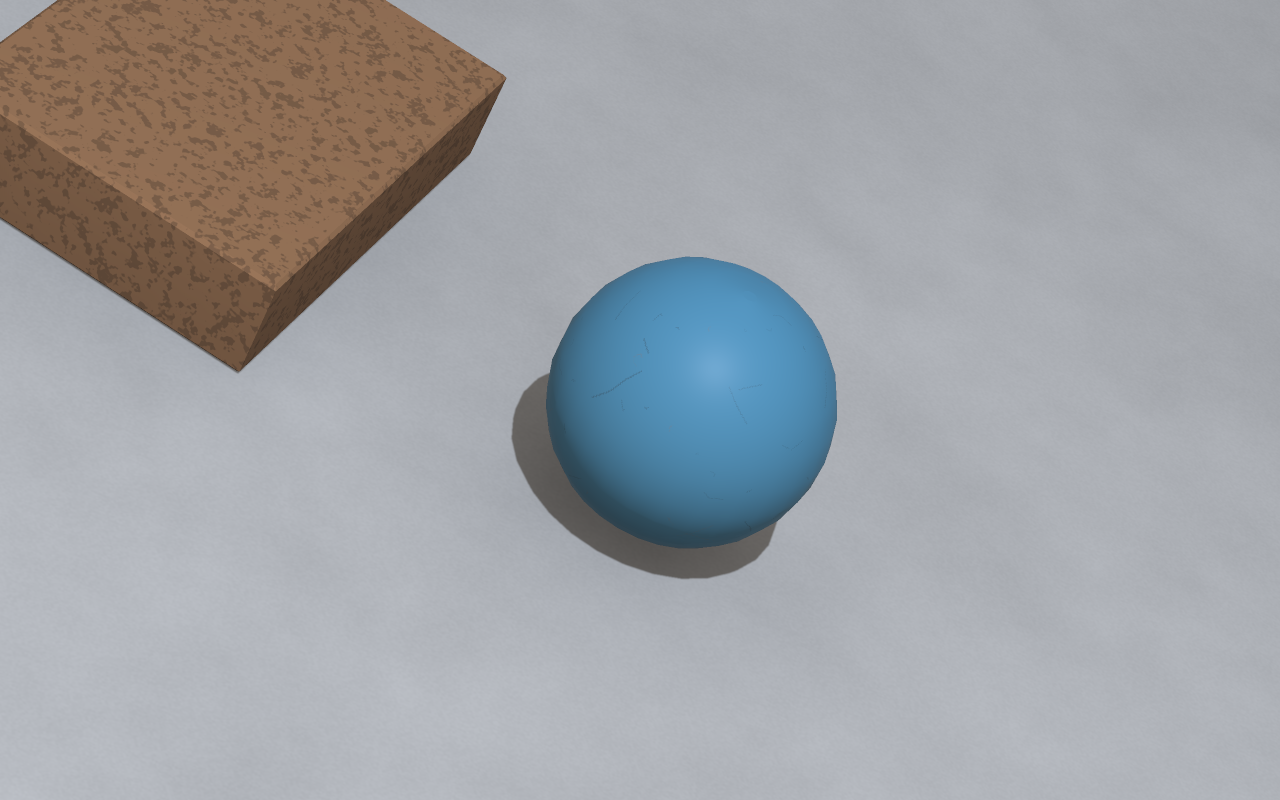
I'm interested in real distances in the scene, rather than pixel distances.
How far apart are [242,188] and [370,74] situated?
5.7 centimetres

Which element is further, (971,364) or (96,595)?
(971,364)

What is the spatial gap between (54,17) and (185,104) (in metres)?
0.032

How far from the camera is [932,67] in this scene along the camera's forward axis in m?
0.989

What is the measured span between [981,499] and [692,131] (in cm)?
11.8

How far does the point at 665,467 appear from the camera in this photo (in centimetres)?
77.7

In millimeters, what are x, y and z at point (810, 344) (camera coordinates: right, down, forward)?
(33, -11, 789)

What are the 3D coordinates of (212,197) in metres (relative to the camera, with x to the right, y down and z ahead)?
(-0.083, -0.039, 0.799)

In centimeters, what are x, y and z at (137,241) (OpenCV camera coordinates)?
(-9.7, -3.1, 79.4)

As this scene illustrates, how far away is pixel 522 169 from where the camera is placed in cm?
88.9

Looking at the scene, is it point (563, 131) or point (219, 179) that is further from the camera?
point (563, 131)

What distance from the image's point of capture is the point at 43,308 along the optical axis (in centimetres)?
79.1

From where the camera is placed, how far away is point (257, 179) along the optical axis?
2.655 feet

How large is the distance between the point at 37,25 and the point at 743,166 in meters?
0.179

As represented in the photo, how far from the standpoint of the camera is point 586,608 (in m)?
0.789

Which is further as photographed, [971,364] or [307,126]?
[971,364]

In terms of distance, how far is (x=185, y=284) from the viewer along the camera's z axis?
794mm

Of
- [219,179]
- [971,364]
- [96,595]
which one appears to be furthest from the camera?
[971,364]

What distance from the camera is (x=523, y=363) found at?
0.838 m

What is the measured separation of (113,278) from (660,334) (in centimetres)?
10.9

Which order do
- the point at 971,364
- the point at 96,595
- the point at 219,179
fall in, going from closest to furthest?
the point at 96,595 < the point at 219,179 < the point at 971,364

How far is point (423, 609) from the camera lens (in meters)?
0.770

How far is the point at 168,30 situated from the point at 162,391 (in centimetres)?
8.8
